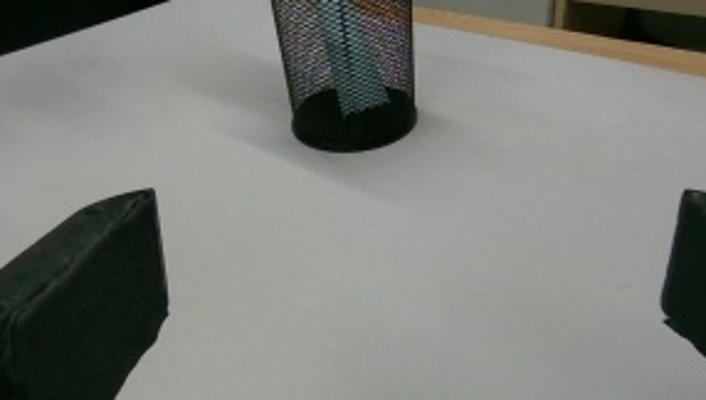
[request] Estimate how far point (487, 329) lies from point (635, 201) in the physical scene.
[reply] ~112 mm.
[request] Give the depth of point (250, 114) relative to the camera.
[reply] ~379 mm.
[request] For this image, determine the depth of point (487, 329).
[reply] ~210 mm.
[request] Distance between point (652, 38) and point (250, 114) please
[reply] ~1820 mm.
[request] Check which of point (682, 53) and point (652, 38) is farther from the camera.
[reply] Point (652, 38).
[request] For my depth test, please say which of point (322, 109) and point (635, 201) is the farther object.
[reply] Point (322, 109).
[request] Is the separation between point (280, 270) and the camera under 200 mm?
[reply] Nope.
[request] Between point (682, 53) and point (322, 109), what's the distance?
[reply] ~330 mm.
